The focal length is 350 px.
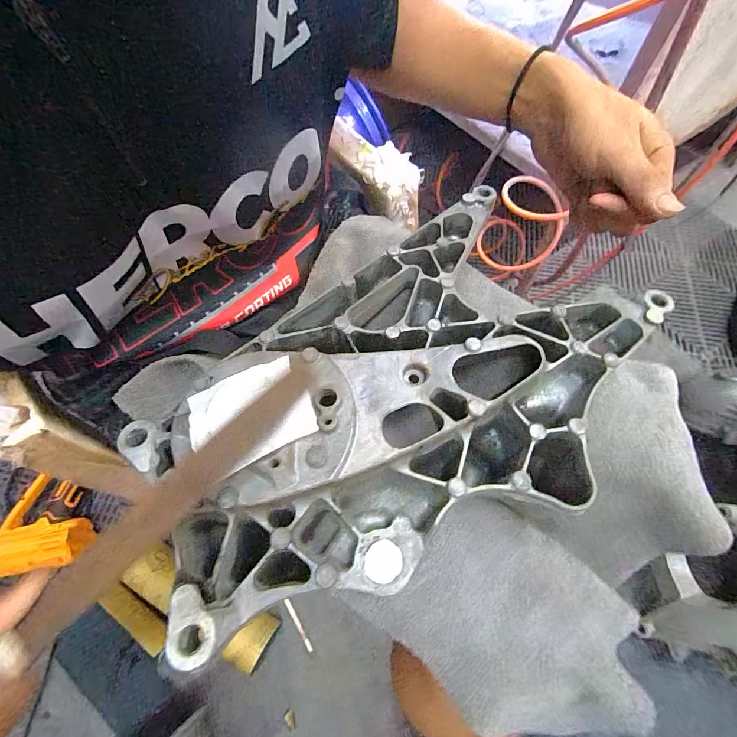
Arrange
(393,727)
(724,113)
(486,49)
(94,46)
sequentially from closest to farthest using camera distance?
(94,46) < (486,49) < (393,727) < (724,113)

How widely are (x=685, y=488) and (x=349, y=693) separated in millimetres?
572

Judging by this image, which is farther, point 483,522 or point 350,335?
point 350,335

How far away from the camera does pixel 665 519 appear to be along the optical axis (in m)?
0.25

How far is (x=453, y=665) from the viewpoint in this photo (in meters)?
0.20

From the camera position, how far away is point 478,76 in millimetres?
298

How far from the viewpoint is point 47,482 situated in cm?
68.4

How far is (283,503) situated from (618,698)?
0.688ft

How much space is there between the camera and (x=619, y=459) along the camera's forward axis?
0.821 feet

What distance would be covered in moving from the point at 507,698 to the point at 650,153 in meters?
0.35

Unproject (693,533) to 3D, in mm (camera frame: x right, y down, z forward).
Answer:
(222, 113, 243)

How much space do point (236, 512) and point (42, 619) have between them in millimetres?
82

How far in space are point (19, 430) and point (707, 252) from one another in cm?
135.1

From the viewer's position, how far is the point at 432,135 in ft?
2.25

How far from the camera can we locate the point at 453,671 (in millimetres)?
196

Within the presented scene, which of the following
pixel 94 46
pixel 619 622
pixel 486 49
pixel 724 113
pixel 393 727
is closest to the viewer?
pixel 94 46

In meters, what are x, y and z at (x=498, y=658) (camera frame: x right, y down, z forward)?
(0.070, 0.157, 0.192)

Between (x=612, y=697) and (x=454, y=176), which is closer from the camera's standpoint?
(x=612, y=697)

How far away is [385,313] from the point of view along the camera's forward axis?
0.32 m

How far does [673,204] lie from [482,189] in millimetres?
148

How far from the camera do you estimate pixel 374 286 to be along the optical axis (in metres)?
0.32

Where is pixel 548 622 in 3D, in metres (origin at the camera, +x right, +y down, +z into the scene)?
(0.101, 0.142, 0.199)

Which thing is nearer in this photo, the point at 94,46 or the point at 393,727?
the point at 94,46
